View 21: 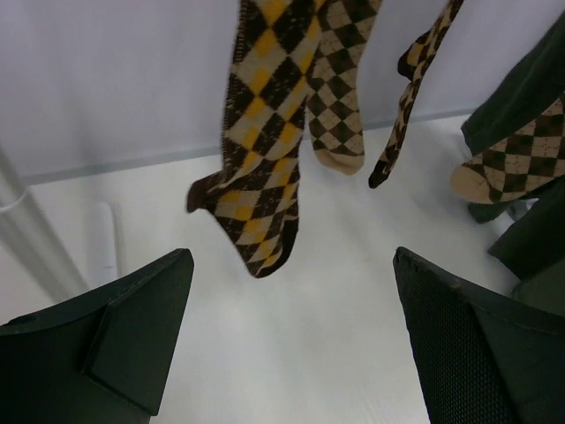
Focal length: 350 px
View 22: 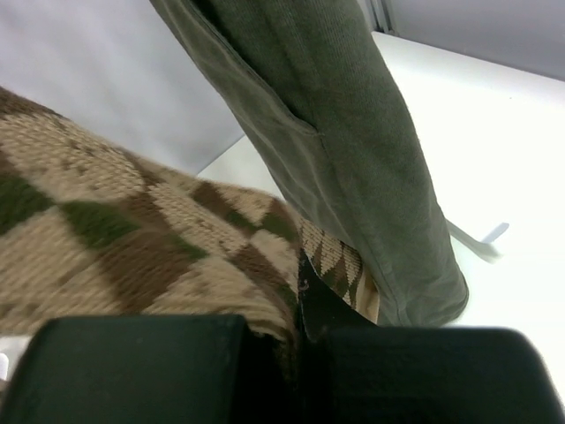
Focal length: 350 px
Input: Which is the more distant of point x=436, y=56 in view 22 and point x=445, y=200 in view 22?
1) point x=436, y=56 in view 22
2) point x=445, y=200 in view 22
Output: 1)
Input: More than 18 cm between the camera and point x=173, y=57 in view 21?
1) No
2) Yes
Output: 2)
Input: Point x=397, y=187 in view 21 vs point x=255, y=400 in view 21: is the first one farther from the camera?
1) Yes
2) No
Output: 1)
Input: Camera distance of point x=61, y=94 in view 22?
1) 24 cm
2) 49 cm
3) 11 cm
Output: 2)
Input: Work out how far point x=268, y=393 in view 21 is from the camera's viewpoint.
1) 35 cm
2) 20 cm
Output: 1)
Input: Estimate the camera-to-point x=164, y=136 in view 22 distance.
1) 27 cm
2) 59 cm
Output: 2)
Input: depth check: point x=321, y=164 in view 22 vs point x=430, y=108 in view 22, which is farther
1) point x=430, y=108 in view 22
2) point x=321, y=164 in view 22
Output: 1)
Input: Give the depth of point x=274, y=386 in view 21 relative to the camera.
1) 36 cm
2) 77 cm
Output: 1)
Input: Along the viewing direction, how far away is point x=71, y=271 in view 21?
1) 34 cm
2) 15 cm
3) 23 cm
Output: 3)
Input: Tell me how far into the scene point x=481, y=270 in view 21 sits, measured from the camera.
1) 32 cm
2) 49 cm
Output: 2)
